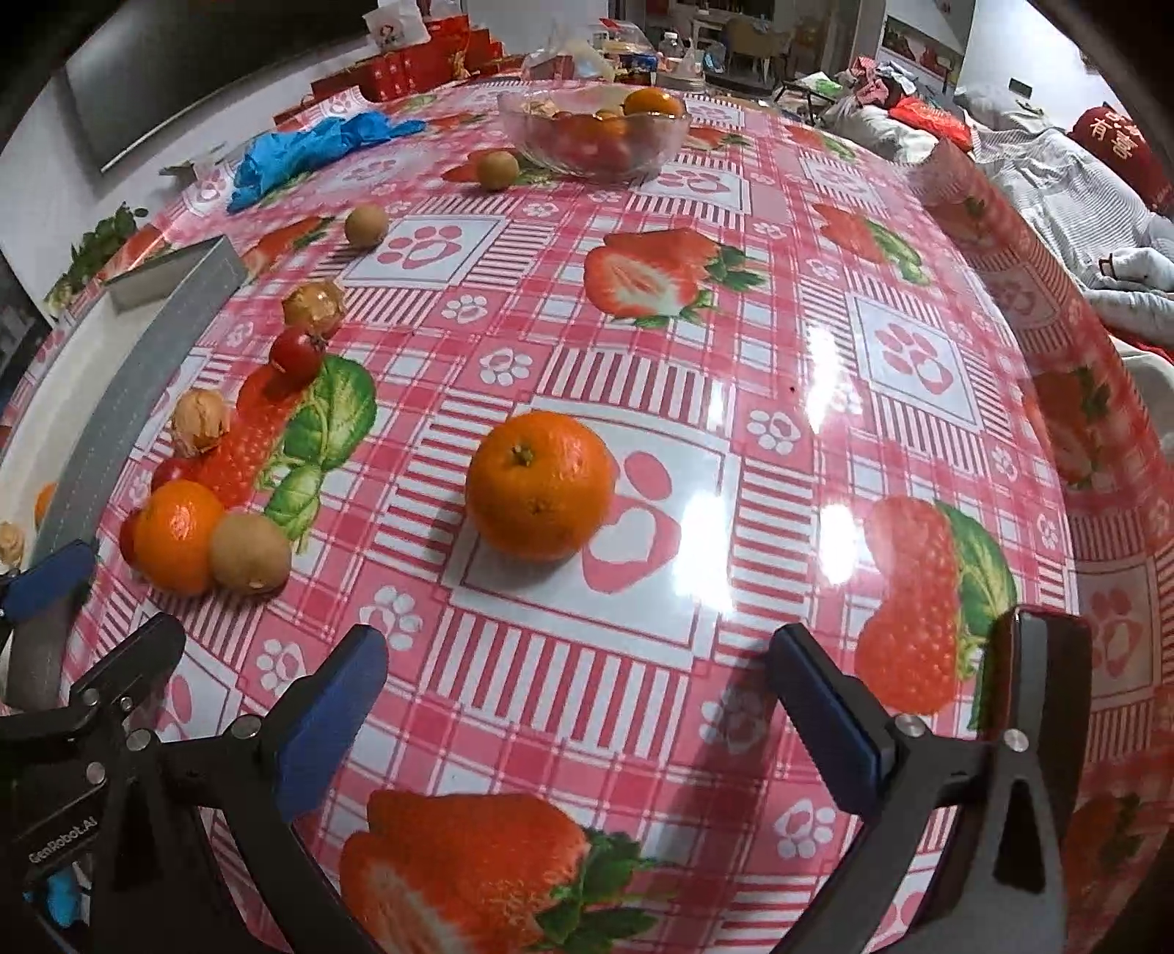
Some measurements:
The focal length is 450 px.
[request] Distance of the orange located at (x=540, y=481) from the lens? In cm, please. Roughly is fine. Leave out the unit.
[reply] 10
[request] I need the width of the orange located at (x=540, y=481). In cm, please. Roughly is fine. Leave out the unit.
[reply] 4
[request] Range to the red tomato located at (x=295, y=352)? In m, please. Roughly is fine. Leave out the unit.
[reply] 0.14
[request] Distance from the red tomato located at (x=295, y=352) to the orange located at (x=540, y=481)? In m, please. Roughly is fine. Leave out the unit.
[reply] 0.12
